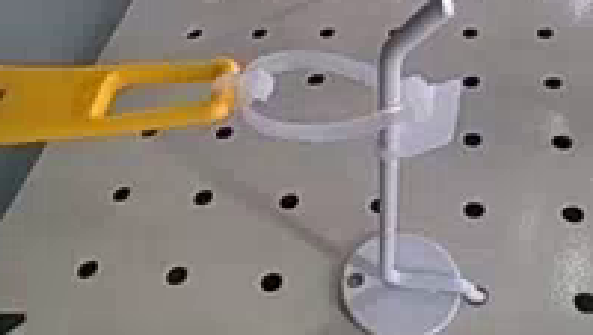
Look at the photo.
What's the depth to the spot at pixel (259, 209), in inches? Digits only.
8.2
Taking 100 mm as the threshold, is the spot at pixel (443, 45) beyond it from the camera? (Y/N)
Y.
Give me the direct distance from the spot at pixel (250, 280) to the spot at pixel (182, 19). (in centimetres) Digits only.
14.0
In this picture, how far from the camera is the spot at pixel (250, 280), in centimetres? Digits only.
19.2
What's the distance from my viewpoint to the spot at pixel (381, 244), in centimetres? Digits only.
16.3
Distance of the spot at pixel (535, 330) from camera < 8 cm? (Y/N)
N.
